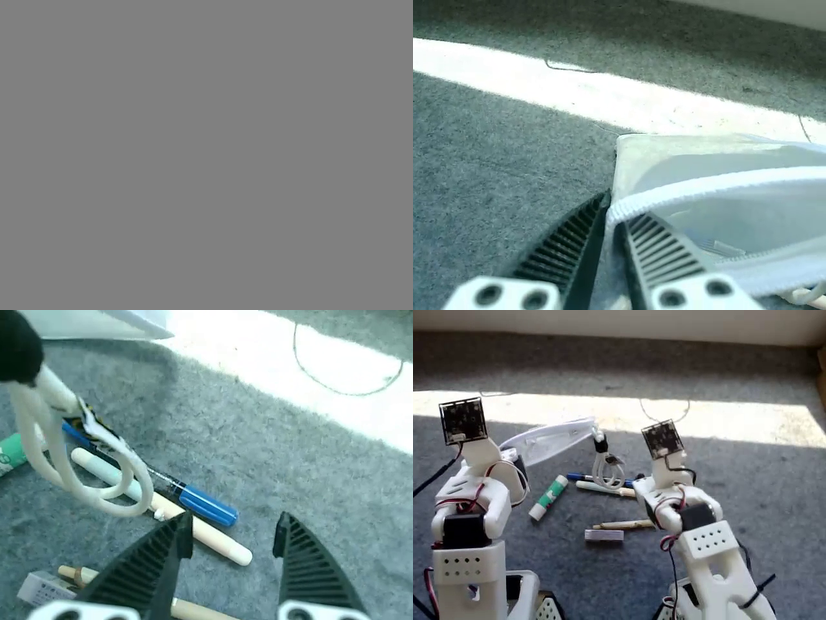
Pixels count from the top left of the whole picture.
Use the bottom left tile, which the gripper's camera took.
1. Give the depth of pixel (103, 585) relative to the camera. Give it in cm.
8.3 cm
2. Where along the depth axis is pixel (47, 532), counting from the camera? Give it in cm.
19.4 cm
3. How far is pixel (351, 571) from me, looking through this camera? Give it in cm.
19.3 cm
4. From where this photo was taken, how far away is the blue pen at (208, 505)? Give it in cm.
19.2 cm
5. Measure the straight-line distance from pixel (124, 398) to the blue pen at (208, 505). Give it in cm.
10.7 cm
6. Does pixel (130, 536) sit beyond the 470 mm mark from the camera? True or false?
false
